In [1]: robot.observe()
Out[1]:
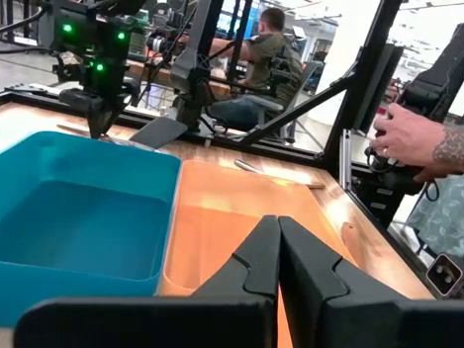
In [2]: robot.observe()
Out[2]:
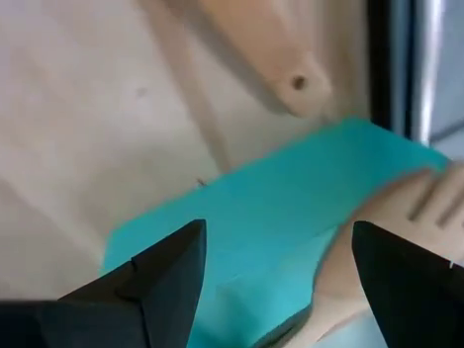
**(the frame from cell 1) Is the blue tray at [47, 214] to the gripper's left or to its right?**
That's left.

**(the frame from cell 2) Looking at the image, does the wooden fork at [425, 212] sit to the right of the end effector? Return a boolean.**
true

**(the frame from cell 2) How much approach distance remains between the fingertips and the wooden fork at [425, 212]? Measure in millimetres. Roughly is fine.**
About 43 mm, forward only.

